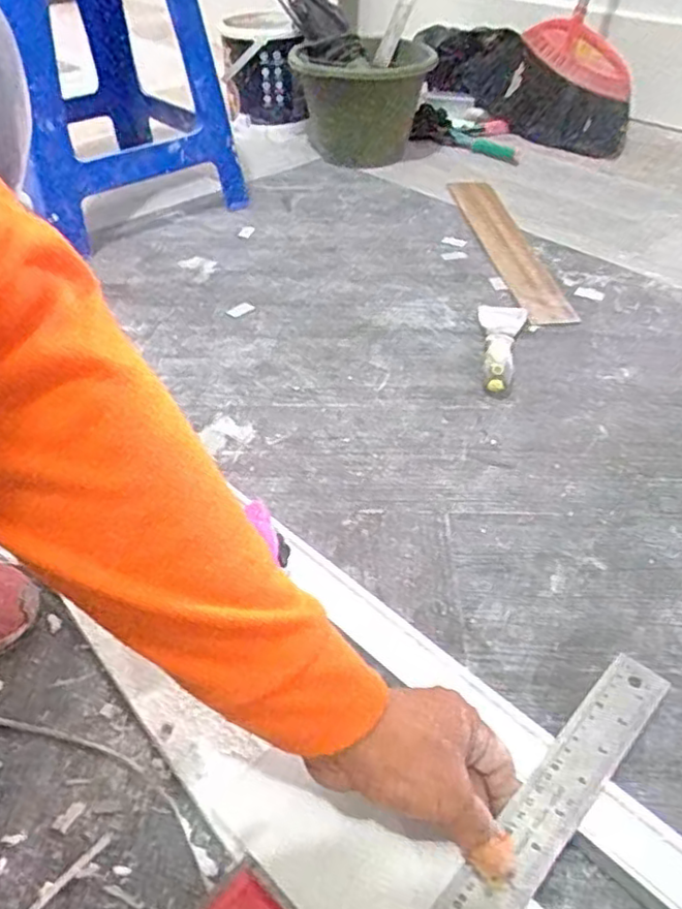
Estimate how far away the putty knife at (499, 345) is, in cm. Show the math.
Edge pixels: (503, 306), (497, 395)
True size across the line of sight ≈ 10.3 cm
Size in the image = sqrt((503 - 497)^2 + (395 - 306)^2) = 89 px
Focal length ≈ 680 px
Distance = focal length * true size / size in the image = 680 * 10.3 / 89 = 78.7 cm
